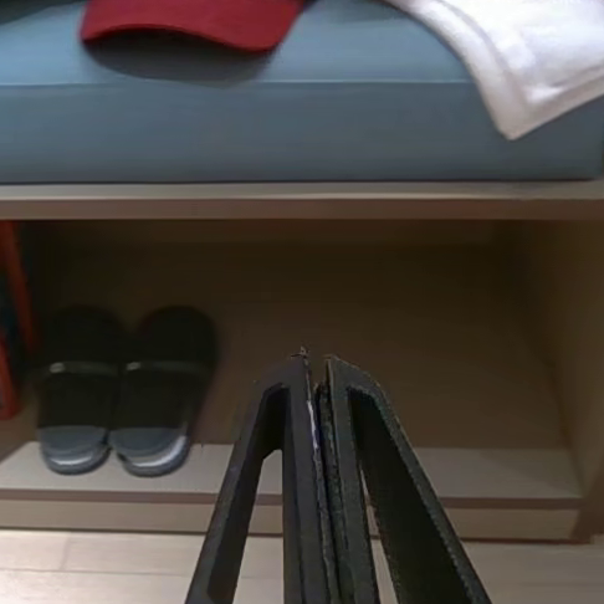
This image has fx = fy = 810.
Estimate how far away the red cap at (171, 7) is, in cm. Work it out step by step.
Actual size ≈ 16.8 cm
Opposite edges: (87, 7), (301, 7)
Size in pixels = 301 - 87 = 214 px
Distance = focal length × actual size / size in pixels = 810 × 16.8 / 214 = 63.6 cm
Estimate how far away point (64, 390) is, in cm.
96.2
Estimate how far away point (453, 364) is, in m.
1.022
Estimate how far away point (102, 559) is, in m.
0.918
